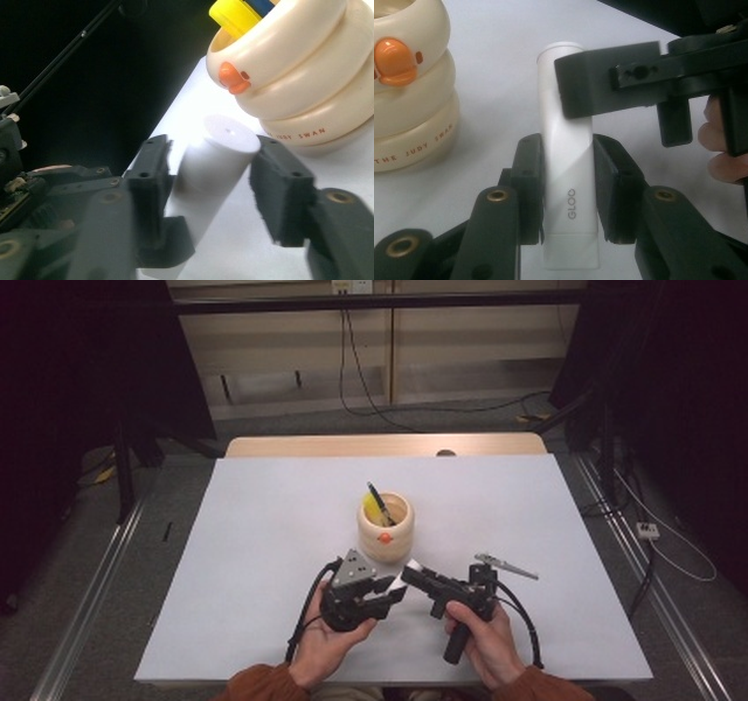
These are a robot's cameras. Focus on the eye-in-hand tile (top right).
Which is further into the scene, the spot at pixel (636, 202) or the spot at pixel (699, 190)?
The spot at pixel (699, 190).
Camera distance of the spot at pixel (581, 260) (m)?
0.084 m.
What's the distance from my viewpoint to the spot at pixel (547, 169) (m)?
0.087 m.
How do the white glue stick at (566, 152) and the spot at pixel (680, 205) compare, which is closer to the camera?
The spot at pixel (680, 205).
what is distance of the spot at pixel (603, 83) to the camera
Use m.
0.077 m.
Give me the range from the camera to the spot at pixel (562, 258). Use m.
0.084 m.
